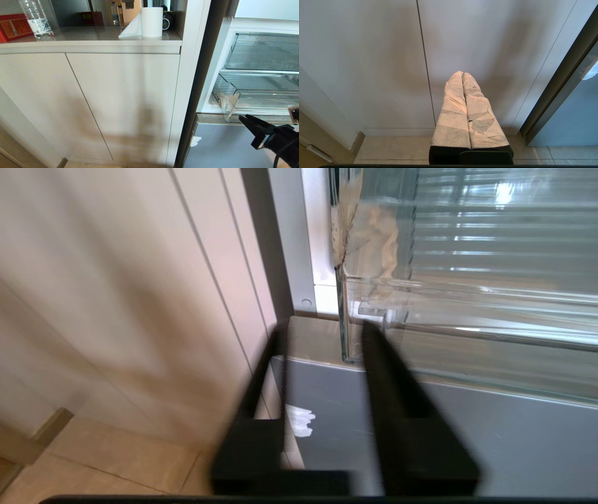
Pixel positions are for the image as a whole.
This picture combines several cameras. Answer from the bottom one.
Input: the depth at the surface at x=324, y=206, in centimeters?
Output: Estimated at 27.8 centimeters.
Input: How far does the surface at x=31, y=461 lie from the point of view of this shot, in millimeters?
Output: Roughly 1120 millimeters.
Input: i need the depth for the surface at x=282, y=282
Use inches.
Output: I'd say 14.8 inches.
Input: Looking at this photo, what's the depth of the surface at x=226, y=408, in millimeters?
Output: About 719 millimeters from the camera.
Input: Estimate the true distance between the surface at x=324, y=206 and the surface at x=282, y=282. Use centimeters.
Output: Close to 12.0 centimeters.
